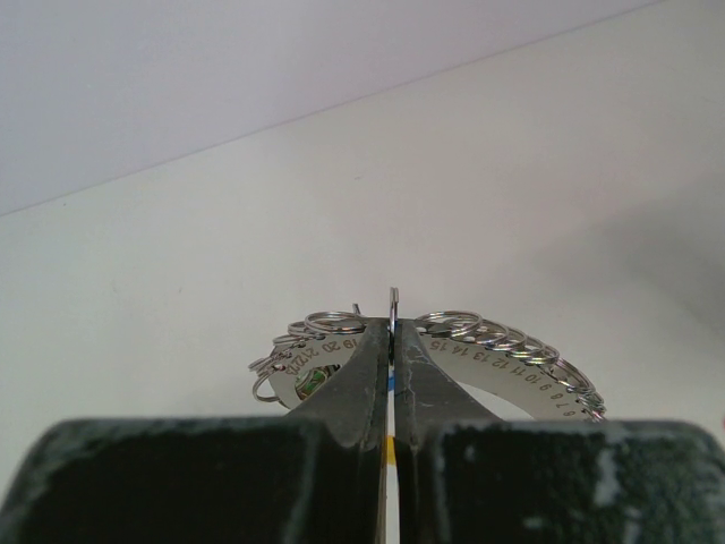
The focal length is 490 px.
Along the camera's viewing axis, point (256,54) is 602 millimetres out.
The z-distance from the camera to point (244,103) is 633 millimetres.
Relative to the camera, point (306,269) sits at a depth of 462 millimetres.
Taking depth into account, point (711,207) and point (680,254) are 72 millimetres apart.
